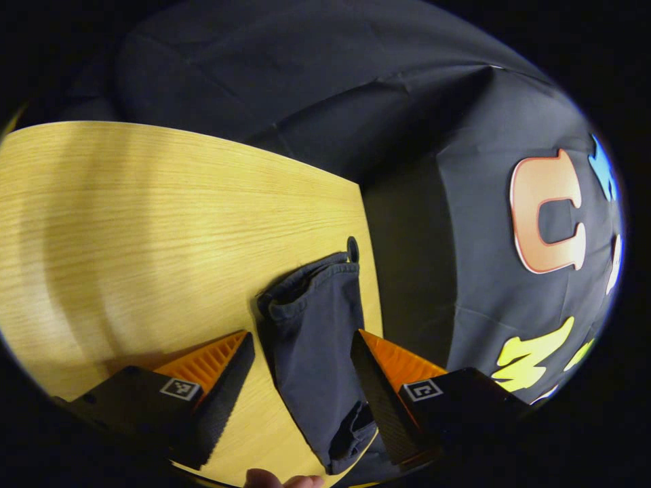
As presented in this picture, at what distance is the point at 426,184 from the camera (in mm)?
370

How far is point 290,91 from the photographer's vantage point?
340 mm

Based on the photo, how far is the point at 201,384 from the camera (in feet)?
0.234

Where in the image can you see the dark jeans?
(317, 339)

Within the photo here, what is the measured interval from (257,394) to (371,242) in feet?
1.284

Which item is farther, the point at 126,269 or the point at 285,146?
the point at 285,146

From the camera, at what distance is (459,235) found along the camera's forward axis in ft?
1.173

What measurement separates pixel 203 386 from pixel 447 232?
0.428 meters

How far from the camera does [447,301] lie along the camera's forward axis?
38.2 centimetres

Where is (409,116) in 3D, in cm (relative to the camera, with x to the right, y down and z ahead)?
(17.7, -29.5, 34.7)

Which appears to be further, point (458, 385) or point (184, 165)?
point (184, 165)

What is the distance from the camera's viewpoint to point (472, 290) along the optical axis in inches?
14.07

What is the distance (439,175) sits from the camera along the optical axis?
0.352m

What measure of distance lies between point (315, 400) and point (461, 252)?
375mm

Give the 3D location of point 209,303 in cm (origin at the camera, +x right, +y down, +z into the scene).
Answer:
(-8.6, 5.0, 13.9)

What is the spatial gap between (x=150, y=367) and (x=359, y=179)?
1.565 feet

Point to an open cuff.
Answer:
(310, 281)

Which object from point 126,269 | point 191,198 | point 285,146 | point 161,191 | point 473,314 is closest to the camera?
point 126,269

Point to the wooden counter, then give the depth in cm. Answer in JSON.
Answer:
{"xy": [133, 224], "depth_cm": 9.7}

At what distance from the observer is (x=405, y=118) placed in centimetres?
35.3
